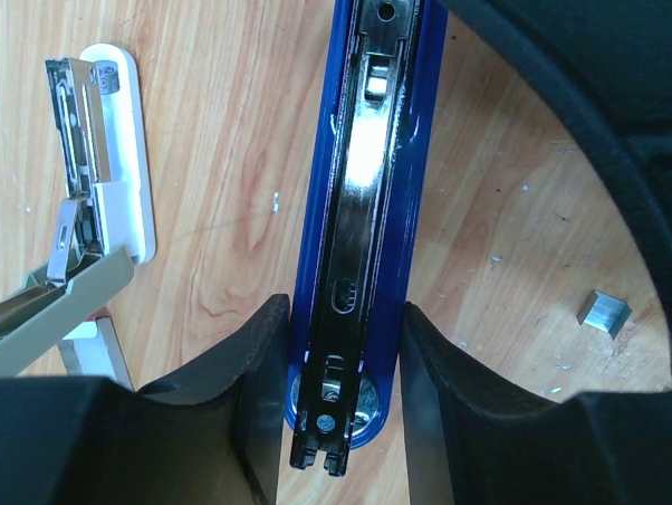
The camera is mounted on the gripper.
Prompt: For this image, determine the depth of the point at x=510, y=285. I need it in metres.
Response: around 0.171 m

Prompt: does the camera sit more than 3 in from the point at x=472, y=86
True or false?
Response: true

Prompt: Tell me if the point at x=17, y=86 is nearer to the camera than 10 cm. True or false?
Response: false

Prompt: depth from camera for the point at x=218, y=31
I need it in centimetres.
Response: around 19.2 cm

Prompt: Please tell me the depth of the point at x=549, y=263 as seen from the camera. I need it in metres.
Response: around 0.164 m

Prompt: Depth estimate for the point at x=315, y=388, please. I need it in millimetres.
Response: around 122 mm

